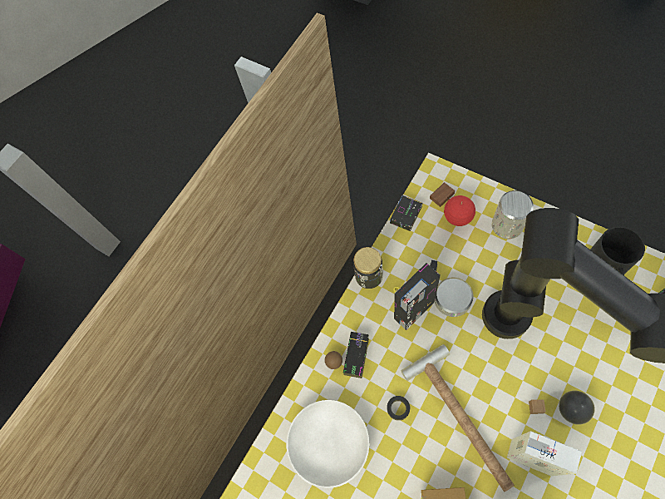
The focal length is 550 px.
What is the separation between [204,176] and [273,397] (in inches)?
49.51

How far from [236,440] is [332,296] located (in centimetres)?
66.2

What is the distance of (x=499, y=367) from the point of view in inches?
47.23

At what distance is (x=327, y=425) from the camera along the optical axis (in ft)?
3.88

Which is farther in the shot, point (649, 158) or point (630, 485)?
point (649, 158)

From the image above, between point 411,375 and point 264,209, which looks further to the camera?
point 264,209

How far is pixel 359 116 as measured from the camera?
260.1 cm

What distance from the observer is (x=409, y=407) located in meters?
1.17

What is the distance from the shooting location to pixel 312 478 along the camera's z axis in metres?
1.12

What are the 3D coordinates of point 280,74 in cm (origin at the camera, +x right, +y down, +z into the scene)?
(-10.9, -36.7, 115.9)

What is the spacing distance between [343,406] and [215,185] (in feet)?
1.73

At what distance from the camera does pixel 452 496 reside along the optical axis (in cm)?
104.7

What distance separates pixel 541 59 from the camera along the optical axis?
2629 millimetres

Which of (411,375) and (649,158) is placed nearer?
(411,375)

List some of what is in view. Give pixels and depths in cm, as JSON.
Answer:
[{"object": "mug", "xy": [620, 248], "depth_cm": 125.1}, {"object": "box", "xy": [544, 454], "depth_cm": 96.8}, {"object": "can", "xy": [454, 297], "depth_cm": 123.5}, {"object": "jar", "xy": [368, 268], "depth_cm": 120.4}]

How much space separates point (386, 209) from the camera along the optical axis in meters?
2.39

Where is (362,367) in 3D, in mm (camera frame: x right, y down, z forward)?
(66, 255, 1197)

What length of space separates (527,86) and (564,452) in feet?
6.63
